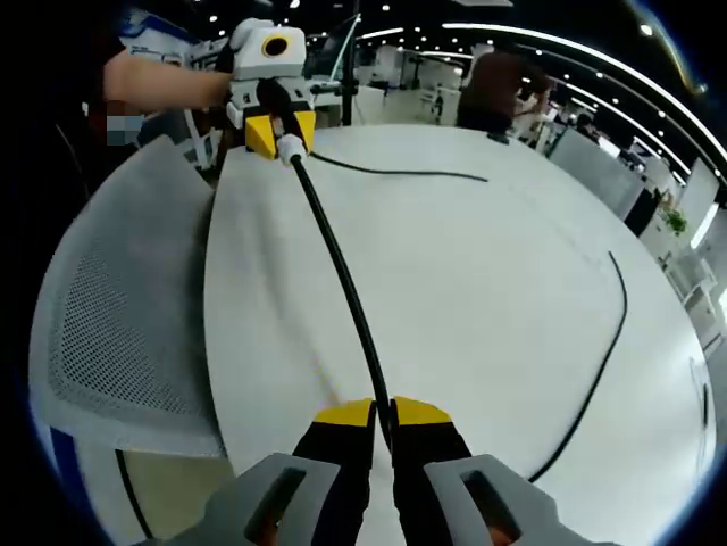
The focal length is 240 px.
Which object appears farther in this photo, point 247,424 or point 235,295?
point 235,295

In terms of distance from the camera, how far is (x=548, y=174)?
23.31 inches

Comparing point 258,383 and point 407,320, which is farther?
point 407,320

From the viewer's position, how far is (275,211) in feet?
1.028

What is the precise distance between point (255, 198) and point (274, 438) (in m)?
0.336

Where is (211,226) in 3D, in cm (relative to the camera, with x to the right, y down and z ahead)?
(-23.4, -8.2, 28.7)

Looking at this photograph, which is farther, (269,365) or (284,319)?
(284,319)

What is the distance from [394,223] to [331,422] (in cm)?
26.7

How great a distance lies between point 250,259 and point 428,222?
0.763 feet

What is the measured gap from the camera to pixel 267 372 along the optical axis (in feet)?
0.569

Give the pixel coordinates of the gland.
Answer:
(292,146)

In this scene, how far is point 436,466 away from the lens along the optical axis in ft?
0.168

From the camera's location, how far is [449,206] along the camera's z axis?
34.9 centimetres

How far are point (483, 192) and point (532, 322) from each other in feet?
0.919

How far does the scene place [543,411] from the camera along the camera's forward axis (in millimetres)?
157

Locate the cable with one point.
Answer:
[345, 284]

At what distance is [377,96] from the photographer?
5.472ft

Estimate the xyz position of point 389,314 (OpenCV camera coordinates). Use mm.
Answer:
(15, 29, 219)

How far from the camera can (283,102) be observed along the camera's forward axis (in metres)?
0.176
